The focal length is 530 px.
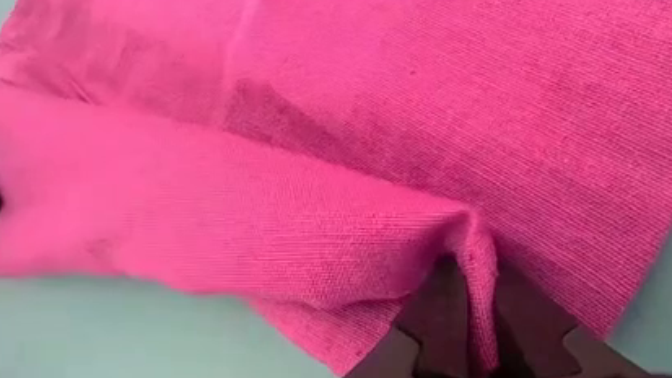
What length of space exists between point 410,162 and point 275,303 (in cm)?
5.3

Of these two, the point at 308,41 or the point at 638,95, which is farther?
the point at 308,41

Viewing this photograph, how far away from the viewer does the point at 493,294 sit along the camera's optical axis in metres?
0.082

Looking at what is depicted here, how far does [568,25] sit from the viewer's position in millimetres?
117

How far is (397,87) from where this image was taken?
140 mm

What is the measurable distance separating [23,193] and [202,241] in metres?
0.096

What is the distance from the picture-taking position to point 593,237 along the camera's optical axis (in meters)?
0.104

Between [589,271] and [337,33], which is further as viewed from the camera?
[337,33]

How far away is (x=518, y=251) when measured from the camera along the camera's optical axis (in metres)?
0.113

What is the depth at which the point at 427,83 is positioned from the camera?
5.33 inches

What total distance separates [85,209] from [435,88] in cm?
12.0

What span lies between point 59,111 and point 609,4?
0.184m

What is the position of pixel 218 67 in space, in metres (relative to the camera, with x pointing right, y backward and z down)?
(-0.038, -0.181, -0.040)

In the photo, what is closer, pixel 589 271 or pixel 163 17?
pixel 589 271

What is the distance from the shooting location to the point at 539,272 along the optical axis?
10.9 centimetres

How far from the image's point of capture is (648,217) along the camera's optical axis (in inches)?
3.91

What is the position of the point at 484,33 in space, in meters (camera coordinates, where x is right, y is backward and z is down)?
(0.038, -0.129, -0.039)
